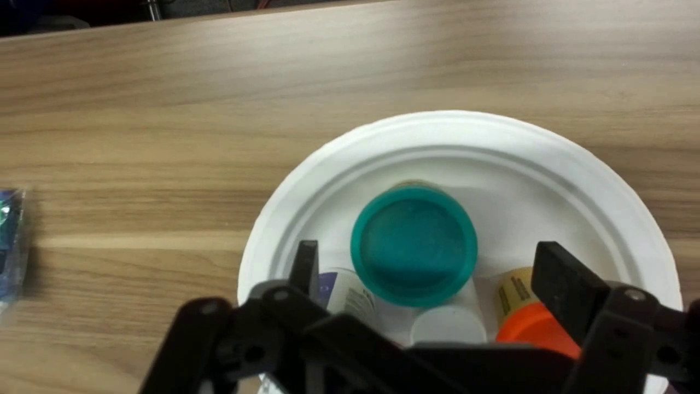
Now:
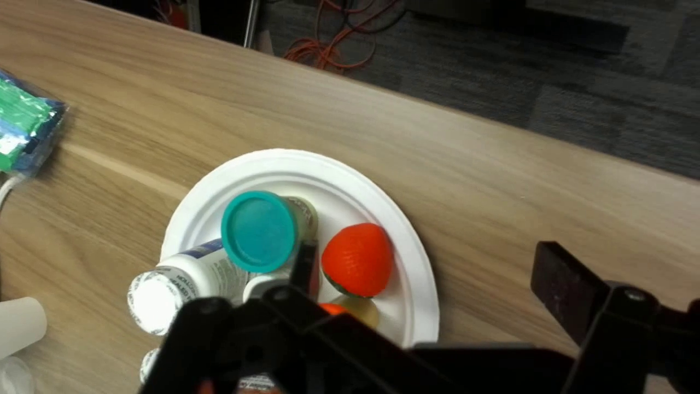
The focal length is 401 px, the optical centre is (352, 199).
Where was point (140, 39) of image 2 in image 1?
[81, 59]
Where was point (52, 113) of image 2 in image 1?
[6, 208]
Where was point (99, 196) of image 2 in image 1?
[118, 288]
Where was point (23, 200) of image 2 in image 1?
[19, 331]
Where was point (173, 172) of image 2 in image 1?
[207, 218]
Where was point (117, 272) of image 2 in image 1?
hidden
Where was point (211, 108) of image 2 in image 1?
[225, 114]
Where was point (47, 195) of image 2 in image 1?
[47, 313]
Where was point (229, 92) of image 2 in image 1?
[243, 81]
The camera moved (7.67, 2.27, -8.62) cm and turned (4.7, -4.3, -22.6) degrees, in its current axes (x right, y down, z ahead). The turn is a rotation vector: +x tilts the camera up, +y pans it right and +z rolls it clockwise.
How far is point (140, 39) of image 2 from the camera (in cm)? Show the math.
Match in image 1: (81, 59)
Lens distortion: small
Corrected for the turn = (81, 59) rotated by (-4.7, 4.3, 22.6) degrees = (192, 19)
Parallax in x = 192 - 140 = 52 px
Pixels from centre = 192 - 352 = -160 px
Depth = (focal length * move right - pixels from centre * move ahead) / parallax = (401 * 7.67 - (-160) * (-8.62)) / 52 = (3075.67 - 1379.2) / 52 = 1696.47 / 52 = 32.6 cm
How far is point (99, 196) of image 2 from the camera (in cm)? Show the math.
Match in image 1: (118, 288)
Lens distortion: small
Corrected for the turn = (118, 288) rotated by (-4.7, 4.3, 22.6) degrees = (132, 229)
Parallax in x = 132 - 99 = 33 px
Pixels from centre = 132 - 352 = -220 px
Depth = (focal length * move right - pixels from centre * move ahead) / parallax = (401 * 7.67 - (-220) * (-8.62)) / 33 = (3075.67 - 1896.4) / 33 = 1179.27 / 33 = 35.7 cm
